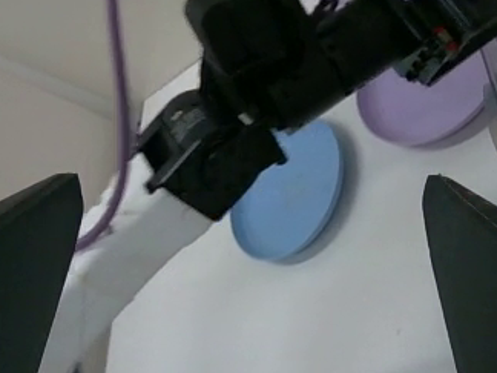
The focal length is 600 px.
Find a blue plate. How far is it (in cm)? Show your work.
Pixel: (284, 211)
Edge pixels: (254, 256), (332, 131)
Size in pixels = √((332 - 254)² + (256 - 131)²) = 147 px
Physical size ≈ 19.1 cm
Distance = focal length · physical size / size in pixels = 600 · 19.1 / 147 = 78.0 cm
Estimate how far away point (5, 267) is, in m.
0.109
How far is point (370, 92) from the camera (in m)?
0.763
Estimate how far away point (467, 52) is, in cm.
43.8
